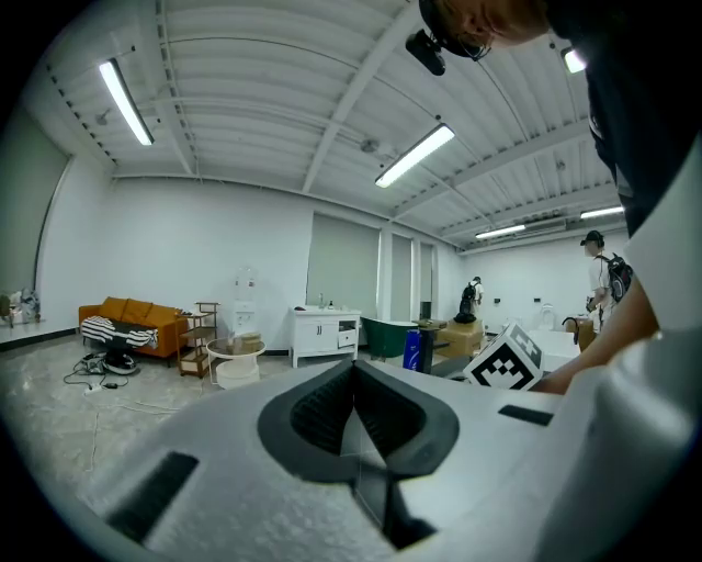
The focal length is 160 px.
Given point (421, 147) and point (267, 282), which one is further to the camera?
point (267, 282)

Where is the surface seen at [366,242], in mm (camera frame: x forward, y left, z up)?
(3571, -334, 831)

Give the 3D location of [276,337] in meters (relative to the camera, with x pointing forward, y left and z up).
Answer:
(2.508, 1.226, -0.949)

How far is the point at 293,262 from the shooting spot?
2.728 metres

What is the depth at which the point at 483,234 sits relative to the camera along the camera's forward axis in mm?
3413

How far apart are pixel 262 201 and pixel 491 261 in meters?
6.091

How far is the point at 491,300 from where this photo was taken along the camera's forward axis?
410.9 centimetres

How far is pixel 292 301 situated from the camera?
105.32 inches

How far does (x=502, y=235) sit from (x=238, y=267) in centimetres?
640.8

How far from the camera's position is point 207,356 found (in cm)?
170.7

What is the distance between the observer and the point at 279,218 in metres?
2.647

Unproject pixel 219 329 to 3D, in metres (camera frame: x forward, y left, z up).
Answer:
(2.098, 2.022, -0.769)

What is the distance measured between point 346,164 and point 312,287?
2.107 m

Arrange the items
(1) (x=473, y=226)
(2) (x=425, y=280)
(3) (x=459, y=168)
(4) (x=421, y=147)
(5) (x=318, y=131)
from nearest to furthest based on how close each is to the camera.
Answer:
(4) (x=421, y=147), (5) (x=318, y=131), (3) (x=459, y=168), (1) (x=473, y=226), (2) (x=425, y=280)

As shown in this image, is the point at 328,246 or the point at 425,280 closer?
the point at 328,246

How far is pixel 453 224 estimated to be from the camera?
3.792 meters

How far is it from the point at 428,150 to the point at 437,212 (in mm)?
2239

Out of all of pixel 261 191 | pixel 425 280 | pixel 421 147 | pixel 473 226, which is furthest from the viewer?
pixel 425 280

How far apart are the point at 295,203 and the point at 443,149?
8.253 feet

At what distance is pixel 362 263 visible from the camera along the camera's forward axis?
3.493 metres

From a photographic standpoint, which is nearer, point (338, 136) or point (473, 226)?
point (338, 136)

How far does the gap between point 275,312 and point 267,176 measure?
230.3cm

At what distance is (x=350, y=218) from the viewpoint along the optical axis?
332.2 cm
